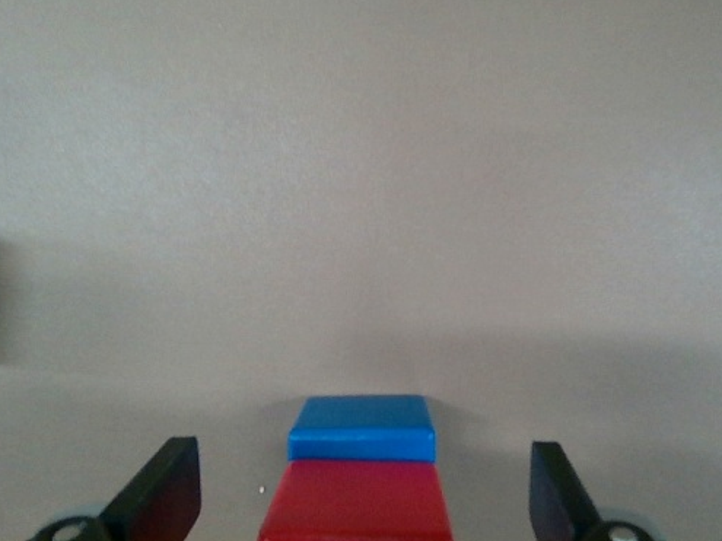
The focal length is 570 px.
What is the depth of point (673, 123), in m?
0.240
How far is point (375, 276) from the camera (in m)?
0.236
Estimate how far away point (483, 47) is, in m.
0.237
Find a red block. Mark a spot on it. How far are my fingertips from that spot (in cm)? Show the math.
Where the fingertips would meet: at (370, 455), depth ≈ 16.4 cm
Red block: at (356, 530), depth ≈ 14.4 cm
Ahead = object depth − fingertip depth = 14.4 − 16.4 = -2.0 cm
Right of the fingertips ≈ -0.2 cm
Down from the fingertips ≈ 1.2 cm
Total distance = √(ahead² + right² + down²) = √((-2.0)² + (-0.2)² + 1.2²) = 2.3 cm
